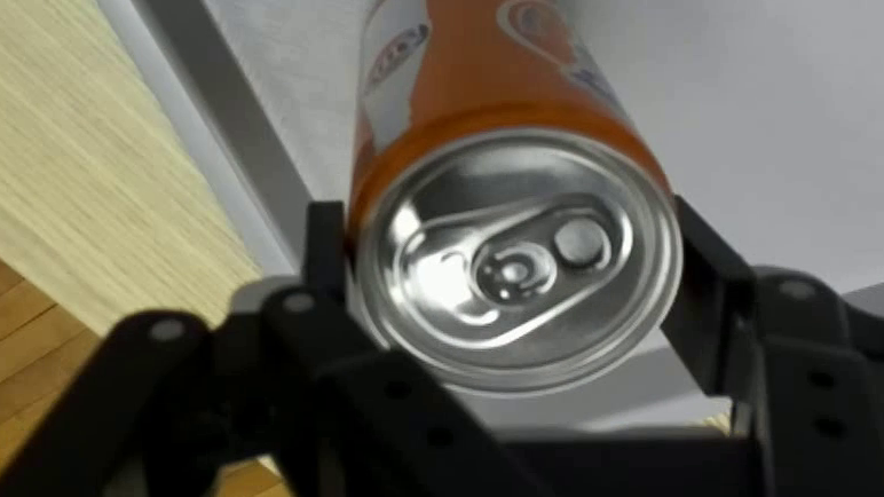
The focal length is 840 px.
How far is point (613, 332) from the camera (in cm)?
14.5
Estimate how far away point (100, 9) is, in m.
0.215
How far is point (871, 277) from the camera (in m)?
0.259
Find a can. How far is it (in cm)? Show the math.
Location: (515, 235)
Opposite edges: (352, 187), (654, 157)
Span in pixels = sqrt((654 - 352)**2 + (187 - 157)**2) = 303 px
True span ~ 5.1 cm
Distance from the camera = focal length * true span / span in pixels = 840 * 5.1 / 303 = 14.1 cm
